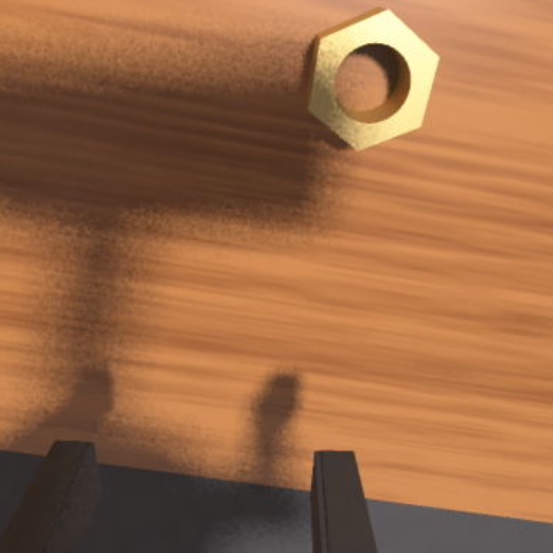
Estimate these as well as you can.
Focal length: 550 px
Is the spot at (272, 234) at a distance of less than 2 cm from the tips of the gripper fingers? Return a boolean. False
How far is the nut from me, looking through this camera in centimeters? A rough figure will do. 9
how to center the jaws on the nut? left or right, up or down, how much
In centimeters, please. A rough figure will do. Count right and up as positive. (3, 6)
In the wrist camera, up or down from the end effector centerline, how far is the spot at (72, 54) in centimeters? A rough figure will do. Use signs: + is up. 6
Left/right offset of the spot at (403, 326) with respect to the end effector in centimeters? A rough figure will do. Positive means right. 4
